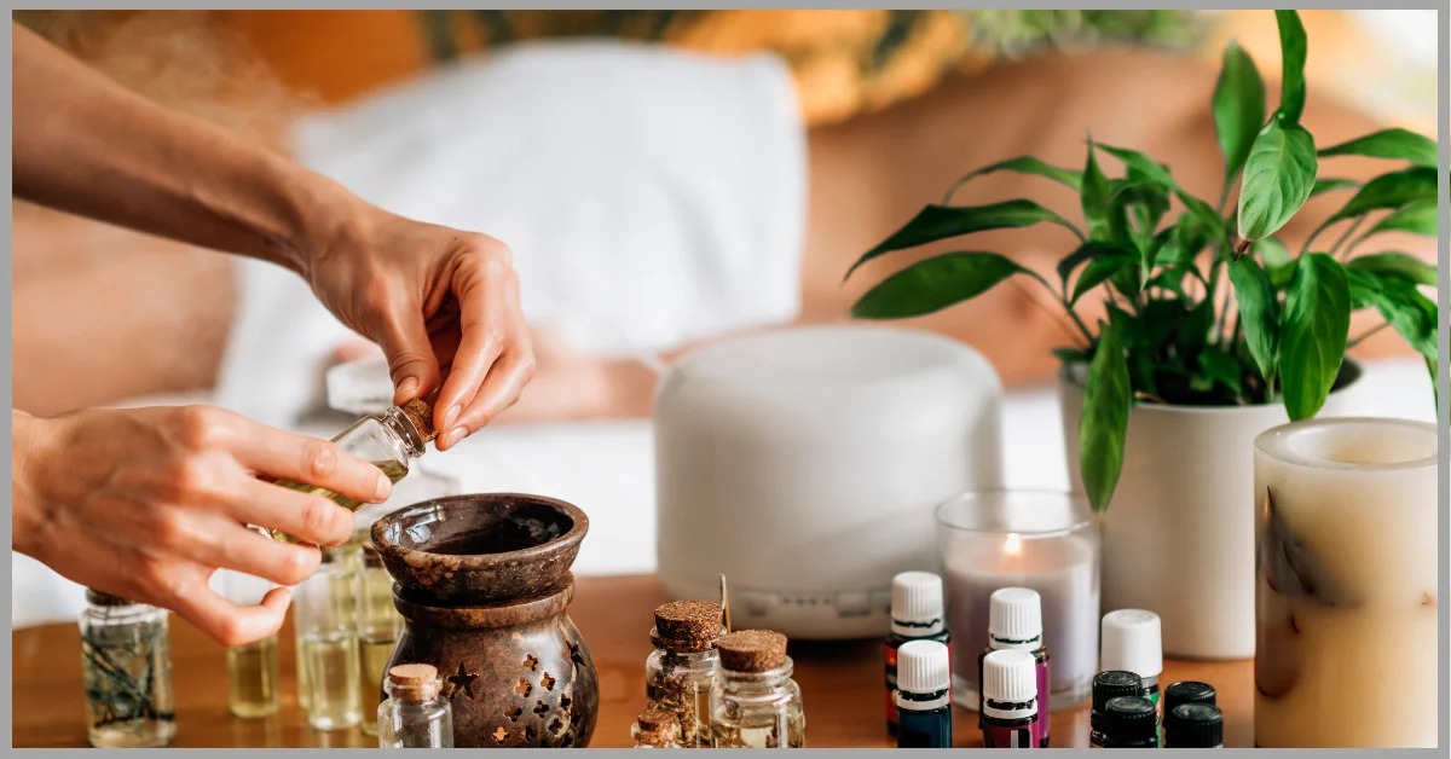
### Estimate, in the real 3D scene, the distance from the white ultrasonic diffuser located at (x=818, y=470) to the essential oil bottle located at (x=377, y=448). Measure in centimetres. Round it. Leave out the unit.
21

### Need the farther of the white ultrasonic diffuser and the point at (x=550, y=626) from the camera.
white ultrasonic diffuser

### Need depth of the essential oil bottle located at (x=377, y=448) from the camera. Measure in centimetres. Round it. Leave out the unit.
78

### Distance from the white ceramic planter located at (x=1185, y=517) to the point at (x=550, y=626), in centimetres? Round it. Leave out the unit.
29

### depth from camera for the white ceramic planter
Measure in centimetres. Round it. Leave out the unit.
89

